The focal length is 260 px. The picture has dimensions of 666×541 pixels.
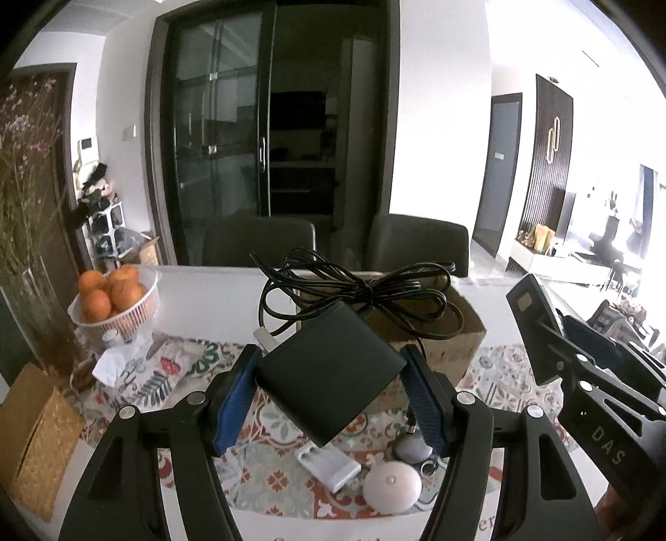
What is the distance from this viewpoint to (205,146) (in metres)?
1.329

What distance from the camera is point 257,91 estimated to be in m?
1.151

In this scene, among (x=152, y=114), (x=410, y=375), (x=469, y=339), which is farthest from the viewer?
(x=152, y=114)

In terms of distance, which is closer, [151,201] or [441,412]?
[441,412]

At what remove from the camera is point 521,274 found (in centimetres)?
216.4

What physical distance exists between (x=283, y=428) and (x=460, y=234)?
834 mm

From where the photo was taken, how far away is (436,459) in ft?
0.864

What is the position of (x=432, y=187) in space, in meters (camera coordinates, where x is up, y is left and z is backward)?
(0.567, -0.606, -1.360)

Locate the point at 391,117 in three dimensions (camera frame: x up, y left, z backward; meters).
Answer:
(0.898, -0.330, -1.148)

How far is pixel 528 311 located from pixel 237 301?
0.560m

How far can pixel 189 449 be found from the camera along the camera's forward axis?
51mm

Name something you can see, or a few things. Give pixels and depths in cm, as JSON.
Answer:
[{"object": "black adapter", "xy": [331, 375], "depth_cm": 9.2}]

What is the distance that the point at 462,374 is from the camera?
0.321m

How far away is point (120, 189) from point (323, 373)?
2.076 meters

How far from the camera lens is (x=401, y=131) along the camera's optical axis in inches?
46.93

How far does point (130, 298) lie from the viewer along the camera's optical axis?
39.6 cm

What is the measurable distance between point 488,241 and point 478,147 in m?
2.288

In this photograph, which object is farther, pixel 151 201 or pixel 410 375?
pixel 151 201
